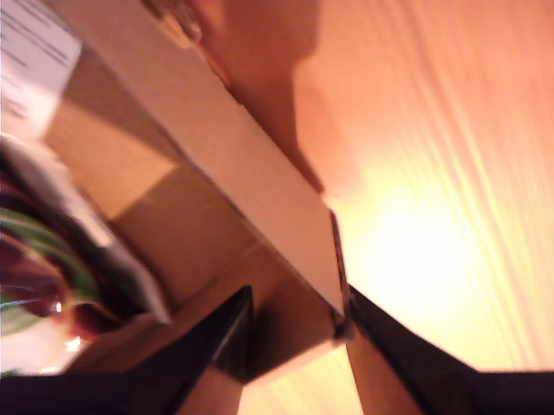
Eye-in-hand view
Tell me the distance from the camera to the surface at (507,341).
[1] 11.3 cm [2] 20.1 cm
Answer:
[2]
What is the distance between the camera and the surface at (449,319)?
[1] 19.4 cm [2] 34.1 cm [3] 6.3 cm [4] 11.1 cm
Answer:
[1]
Okay, the surface at (82,294) versus the surface at (183,18): which one's closer to the camera?
[1] the surface at (183,18) [2] the surface at (82,294)
Answer:
[1]
What depth does the camera see the surface at (54,244) at?
[1] 10.5 cm [2] 7.4 cm [3] 14.8 cm
Answer:
[3]
Say the depth of the surface at (48,240).
[1] 14.7 cm [2] 8.5 cm
Answer:
[1]
How far away from the viewer does the surface at (503,169) sit?
[1] 9.9 cm [2] 37.8 cm [3] 24.2 cm [4] 15.4 cm
Answer:
[4]
Quick check: how far is the surface at (82,294) from the surface at (183,18)?
[1] 10.9 cm [2] 20.6 cm
Answer:
[1]
